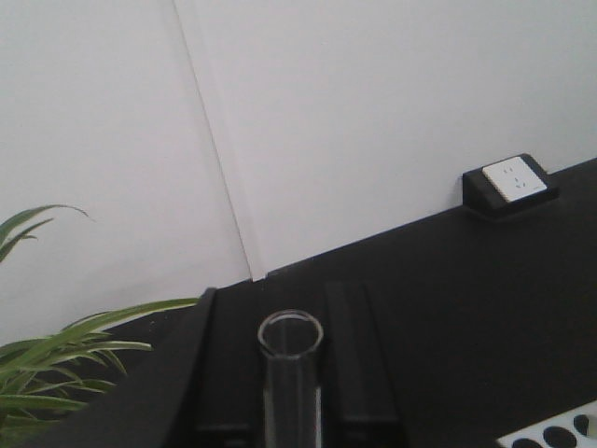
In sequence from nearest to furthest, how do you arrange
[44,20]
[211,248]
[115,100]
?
[44,20], [115,100], [211,248]

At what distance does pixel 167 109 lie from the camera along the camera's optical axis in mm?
685

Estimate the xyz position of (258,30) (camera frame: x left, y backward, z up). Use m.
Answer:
(0.045, -0.690, 0.261)

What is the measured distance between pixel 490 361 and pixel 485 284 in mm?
158

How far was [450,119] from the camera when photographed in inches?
33.44

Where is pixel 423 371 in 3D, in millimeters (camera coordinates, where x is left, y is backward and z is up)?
(-24, -82, -30)

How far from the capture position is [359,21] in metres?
0.73

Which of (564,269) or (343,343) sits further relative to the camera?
(564,269)

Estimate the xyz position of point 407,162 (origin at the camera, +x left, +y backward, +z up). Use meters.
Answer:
(-0.220, -0.853, 0.076)

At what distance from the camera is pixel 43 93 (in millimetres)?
628

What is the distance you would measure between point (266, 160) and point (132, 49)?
0.26 meters

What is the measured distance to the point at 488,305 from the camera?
0.65 metres

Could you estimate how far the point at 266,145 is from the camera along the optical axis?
2.475ft

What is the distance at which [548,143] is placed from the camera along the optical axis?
3.095ft

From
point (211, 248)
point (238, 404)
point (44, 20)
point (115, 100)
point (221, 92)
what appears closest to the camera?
point (238, 404)

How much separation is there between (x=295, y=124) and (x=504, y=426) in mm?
505

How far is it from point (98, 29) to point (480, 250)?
677mm

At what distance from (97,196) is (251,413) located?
68.6 centimetres

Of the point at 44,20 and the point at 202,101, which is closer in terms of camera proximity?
the point at 44,20

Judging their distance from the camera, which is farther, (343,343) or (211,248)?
(211,248)

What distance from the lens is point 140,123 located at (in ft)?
2.23

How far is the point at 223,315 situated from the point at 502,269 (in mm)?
711

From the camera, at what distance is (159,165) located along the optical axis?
27.95 inches
